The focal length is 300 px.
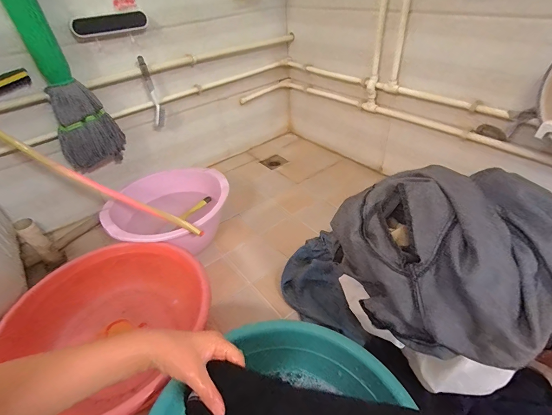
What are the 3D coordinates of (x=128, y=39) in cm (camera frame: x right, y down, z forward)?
(-49.0, -55.9, 98.2)

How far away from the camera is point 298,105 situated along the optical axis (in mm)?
1411

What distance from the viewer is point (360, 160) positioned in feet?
4.377

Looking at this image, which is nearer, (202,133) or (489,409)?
(489,409)

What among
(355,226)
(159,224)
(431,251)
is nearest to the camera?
(431,251)

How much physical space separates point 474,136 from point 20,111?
4.550 ft

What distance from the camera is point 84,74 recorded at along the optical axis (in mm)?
935

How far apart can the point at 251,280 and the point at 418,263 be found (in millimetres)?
537

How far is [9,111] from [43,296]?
0.569 m

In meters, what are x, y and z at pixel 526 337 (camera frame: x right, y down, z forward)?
(0.322, 0.166, 0.392)

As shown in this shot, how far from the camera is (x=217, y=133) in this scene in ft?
4.514

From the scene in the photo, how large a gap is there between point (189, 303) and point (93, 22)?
885mm

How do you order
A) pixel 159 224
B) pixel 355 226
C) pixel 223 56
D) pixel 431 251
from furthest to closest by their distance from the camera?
pixel 223 56, pixel 159 224, pixel 355 226, pixel 431 251

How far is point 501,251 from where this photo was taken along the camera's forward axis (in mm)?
424

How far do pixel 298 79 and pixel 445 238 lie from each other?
1.158 m

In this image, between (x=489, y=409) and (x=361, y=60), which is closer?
(x=489, y=409)

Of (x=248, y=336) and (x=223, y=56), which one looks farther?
(x=223, y=56)

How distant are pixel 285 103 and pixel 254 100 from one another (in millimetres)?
178

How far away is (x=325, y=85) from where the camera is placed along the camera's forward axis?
137.9cm

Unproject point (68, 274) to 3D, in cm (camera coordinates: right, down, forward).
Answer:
(-54.0, 17.3, 76.1)

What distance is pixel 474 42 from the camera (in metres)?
0.841

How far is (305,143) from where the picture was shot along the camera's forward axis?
1.541m

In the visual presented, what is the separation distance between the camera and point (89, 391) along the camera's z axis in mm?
308
